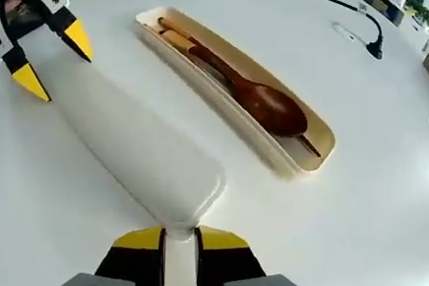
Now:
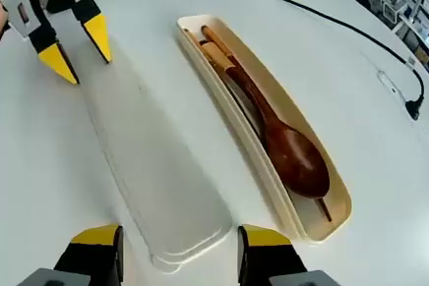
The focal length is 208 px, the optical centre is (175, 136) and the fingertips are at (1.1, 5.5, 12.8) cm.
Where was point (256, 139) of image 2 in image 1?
[234, 102]
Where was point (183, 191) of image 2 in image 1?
[177, 161]
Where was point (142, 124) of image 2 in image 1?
[123, 116]
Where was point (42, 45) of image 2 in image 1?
[16, 65]
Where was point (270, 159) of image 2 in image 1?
[251, 115]
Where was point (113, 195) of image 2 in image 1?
[114, 193]
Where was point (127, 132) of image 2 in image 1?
[111, 127]
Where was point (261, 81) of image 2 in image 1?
[223, 52]
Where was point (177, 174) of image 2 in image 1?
[167, 149]
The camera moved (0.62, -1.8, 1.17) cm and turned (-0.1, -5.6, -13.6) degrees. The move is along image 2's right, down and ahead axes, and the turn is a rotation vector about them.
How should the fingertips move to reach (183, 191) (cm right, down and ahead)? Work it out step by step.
In image 1: (177, 161)
Lens distortion: small
Without the rotation = (177, 161) rotated by (0.1, 5.6, 13.6) degrees = (191, 163)
Disparity in y = 163 − 191 = -28 px
Pixels from centre = 163 − 136 = 27 px
Depth = (focal length × move down − pixels from centre × move ahead) / disparity = (208 × (-1.8) − 27 × 1.17) / (-28) = (-374.4 − 31.59) / (-28) = -405.99 / (-28) = 14.5 cm
Right of the camera = (x − centre x) × depth / focal length = (183 − 175) × 14.5 / 208 = 0.6 cm
Down from the camera = (y − centre y) × depth / focal length = (191 − 136) × 14.5 / 208 = 3.8 cm
Offset = (right, down, depth) − fingertips = (0.6, 3.8, 14.5) − (1.1, 5.5, 12.8) = (-0.5, -1.7, 1.7) cm
Between the fingers? no
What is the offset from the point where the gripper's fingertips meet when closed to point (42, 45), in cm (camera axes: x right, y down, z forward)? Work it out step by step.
In image 1: (16, 65)
Lens distortion: too large to triangulate
Depth by eye ≈ 15.0 cm
Right of the camera ≈ -12.3 cm
Down from the camera ≈ -8.4 cm
Offset = (right, down, depth) − fingertips = (-12.3, -8.4, 15.0) − (1.1, 5.5, 12.8) = (-13.4, -13.9, 2.2) cm
Between the fingers? no
